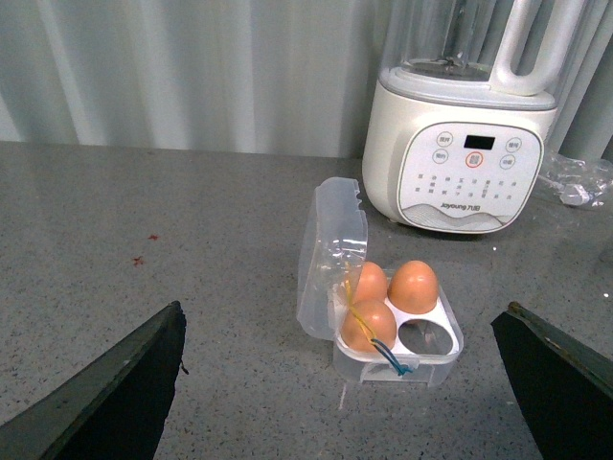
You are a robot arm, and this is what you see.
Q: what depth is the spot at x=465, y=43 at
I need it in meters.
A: 0.468 m, roughly.
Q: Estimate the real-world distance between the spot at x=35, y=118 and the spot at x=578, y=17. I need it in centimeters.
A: Somewhere around 83.2 cm.
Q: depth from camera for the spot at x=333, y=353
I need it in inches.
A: About 11.6 in.
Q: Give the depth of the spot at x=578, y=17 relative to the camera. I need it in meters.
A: Estimated at 0.369 m.
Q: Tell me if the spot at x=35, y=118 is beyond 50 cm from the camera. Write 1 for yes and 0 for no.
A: 1
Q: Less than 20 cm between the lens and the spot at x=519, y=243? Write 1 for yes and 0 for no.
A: 0
